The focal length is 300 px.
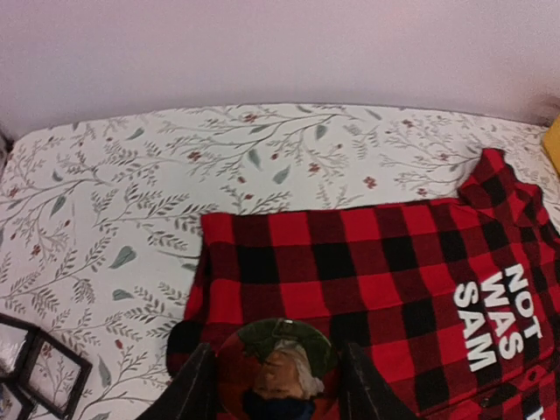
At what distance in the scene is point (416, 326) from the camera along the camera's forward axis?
262 mm

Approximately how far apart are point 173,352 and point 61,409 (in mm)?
138

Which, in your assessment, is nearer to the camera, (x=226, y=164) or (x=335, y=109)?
(x=226, y=164)

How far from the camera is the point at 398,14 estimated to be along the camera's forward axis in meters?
0.305

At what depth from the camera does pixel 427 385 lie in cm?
23.2

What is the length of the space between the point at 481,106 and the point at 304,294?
50.9 centimetres

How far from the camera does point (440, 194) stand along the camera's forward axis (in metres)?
0.354

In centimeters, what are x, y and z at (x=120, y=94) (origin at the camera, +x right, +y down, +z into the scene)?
(-21.2, -15.1, 34.6)

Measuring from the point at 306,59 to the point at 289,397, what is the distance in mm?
377

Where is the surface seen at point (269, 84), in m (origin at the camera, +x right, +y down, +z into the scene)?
(-0.011, -0.166, 0.385)

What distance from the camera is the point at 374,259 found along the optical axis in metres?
0.297

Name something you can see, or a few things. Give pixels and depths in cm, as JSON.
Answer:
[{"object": "round brooch", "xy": [278, 366], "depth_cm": 7.9}]

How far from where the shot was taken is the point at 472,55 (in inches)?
14.31

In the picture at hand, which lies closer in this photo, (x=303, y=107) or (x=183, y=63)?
(x=183, y=63)

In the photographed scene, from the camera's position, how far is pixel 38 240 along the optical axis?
0.867ft

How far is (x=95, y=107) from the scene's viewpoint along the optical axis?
353mm

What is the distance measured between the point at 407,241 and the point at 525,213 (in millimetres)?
227

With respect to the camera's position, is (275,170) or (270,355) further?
(275,170)
